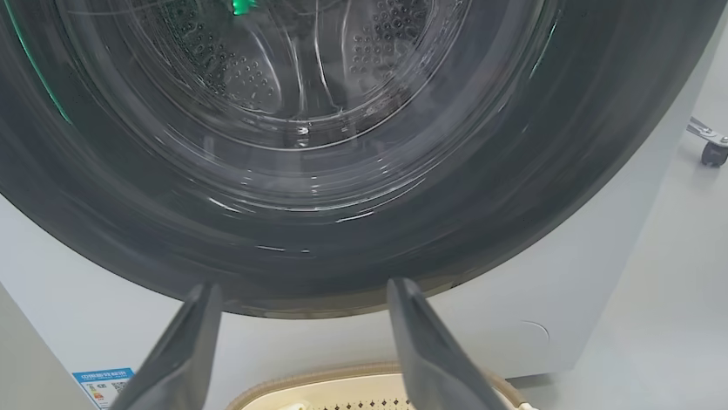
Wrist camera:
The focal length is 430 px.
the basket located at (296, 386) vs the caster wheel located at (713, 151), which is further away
The caster wheel, by depth.
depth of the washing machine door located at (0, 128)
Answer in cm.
Somewhere near 25.0 cm.
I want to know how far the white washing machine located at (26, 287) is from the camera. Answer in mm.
It's about 341 mm away.
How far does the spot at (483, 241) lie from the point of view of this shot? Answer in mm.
The spot at (483, 241) sits about 348 mm away.
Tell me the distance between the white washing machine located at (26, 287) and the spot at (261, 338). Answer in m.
It's about 0.226 m.
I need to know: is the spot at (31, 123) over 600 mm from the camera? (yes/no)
No
